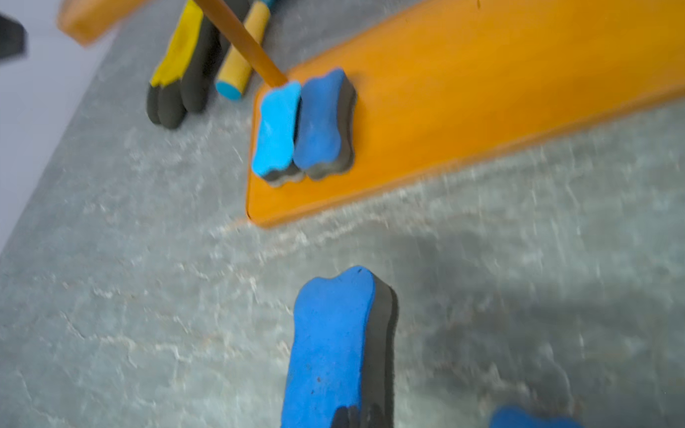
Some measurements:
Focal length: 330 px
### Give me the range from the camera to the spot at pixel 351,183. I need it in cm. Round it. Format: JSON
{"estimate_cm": 23}

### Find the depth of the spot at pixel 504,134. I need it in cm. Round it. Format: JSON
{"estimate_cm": 19}

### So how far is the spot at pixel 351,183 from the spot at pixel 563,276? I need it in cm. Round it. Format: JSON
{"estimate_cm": 13}

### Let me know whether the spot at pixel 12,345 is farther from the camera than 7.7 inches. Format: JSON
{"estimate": true}

